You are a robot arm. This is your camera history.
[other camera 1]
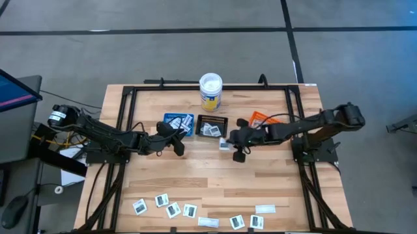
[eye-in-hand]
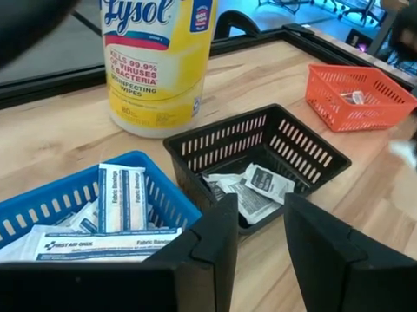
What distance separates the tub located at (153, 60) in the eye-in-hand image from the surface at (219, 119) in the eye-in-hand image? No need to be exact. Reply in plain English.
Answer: approx 14 cm
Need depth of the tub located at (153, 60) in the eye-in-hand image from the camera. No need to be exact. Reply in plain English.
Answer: That's 27 cm.
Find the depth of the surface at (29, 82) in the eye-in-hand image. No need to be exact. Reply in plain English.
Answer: 36 cm.
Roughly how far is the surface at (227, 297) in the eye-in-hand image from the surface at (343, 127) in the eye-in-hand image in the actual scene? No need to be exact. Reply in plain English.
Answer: It comes to 39 cm.
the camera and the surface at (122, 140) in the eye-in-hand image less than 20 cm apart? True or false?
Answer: False
